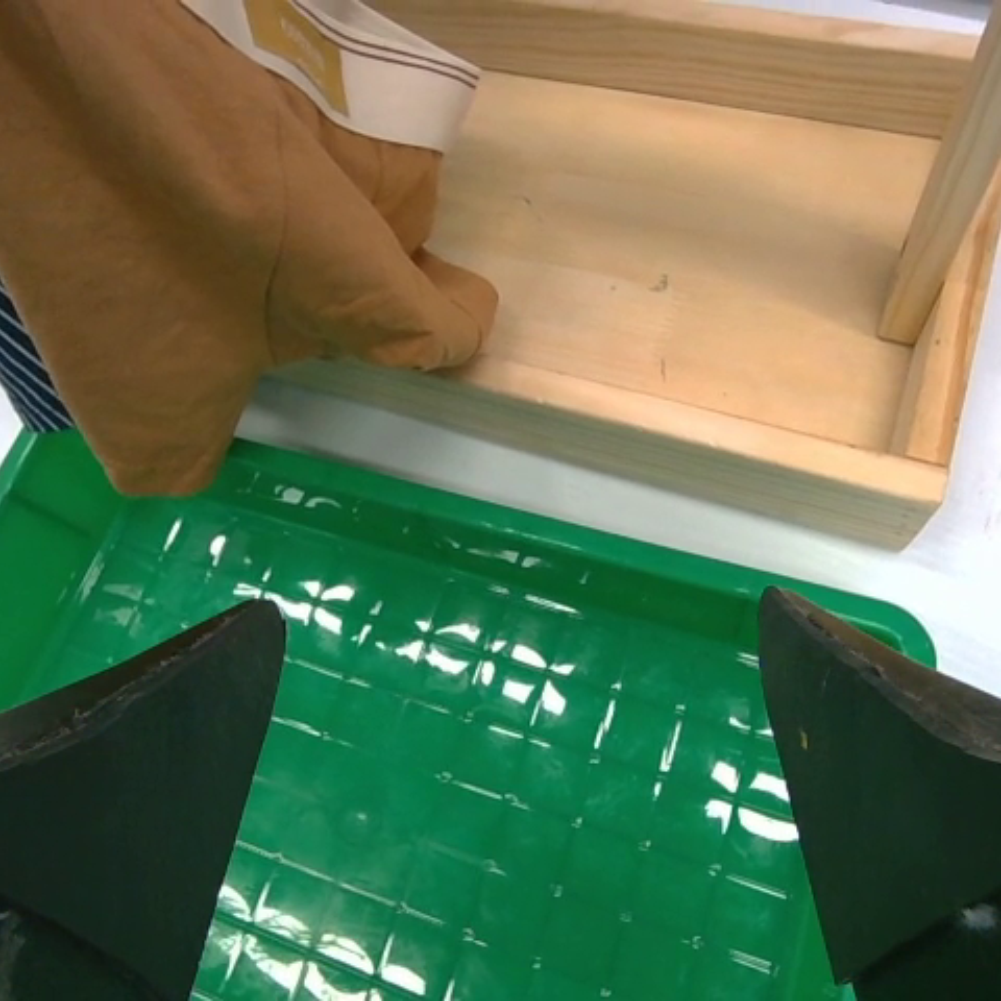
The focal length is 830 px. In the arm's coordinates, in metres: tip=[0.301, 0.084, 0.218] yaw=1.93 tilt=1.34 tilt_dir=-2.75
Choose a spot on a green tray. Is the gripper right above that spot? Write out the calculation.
Green tray: at (501, 837)
Going straight down, the gripper lands at: (602, 773)
Gap right in the picture ≈ -0.040 m
Gap up in the picture ≈ -0.022 m
Picture right, in the arm's axes = (cos(yaw), sin(yaw)) = (cos(1.93), sin(1.93)) = (-0.352, 0.936)
Picture up, in the arm's axes = (-sin(yaw), cos(yaw)) = (-0.936, -0.352)
Move = gap right · picture right + gap up · picture up = -0.040 · (-0.352, 0.936) + (-0.022) · (-0.936, -0.352) = (0.035, -0.030) m
New position = tip + move = (0.301, 0.084) + (0.035, -0.030) = (0.336, 0.054) m
Distance to move = √(0.035² + (-0.030)²) = 0.046 m
Lined up (within 0.02 m)? 0.046 ≥ 0.02, so no
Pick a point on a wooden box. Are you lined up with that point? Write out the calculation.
Wooden box: at (707, 228)
Going straight down, the gripper lands at: (602, 773)
Gap right in the picture ≈ 0.064 m
Gap up in the picture ≈ 0.258 m
Picture right, in the arm's axes = (cos(yaw), sin(yaw)) = (cos(1.93), sin(1.93)) = (-0.352, 0.936)
Picture up, in the arm's axes = (-sin(yaw), cos(yaw)) = (-0.936, -0.352)
Move = gap right · picture right + gap up · picture up = 0.064 · (-0.352, 0.936) + 0.258 · (-0.936, -0.352) = (-0.264, -0.031) m
New position = tip + move = (0.301, 0.084) + (-0.264, -0.031) = (0.037, 0.053) m
Distance to move = √((-0.264)² + (-0.031)²) = 0.266 m
Lined up (within 0.02 m)? 0.266 ≥ 0.02, so no
